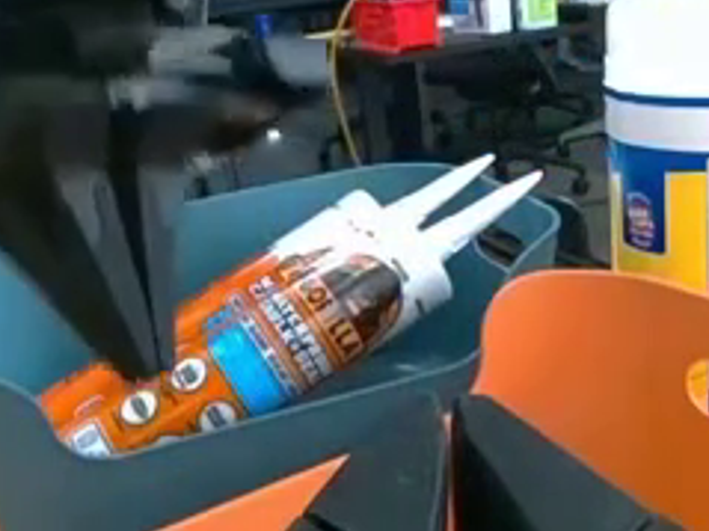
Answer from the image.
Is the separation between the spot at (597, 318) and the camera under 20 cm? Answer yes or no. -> No.
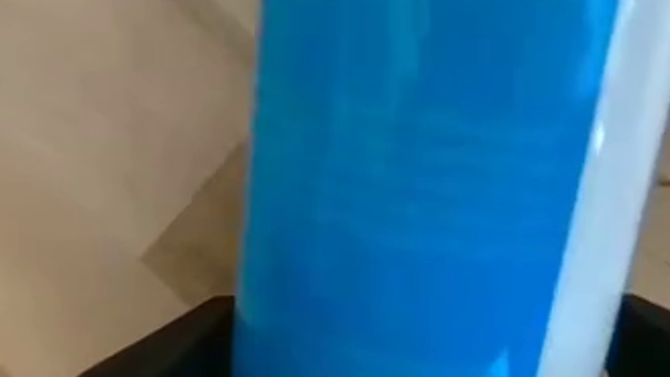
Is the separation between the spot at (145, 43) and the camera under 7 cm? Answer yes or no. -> No.
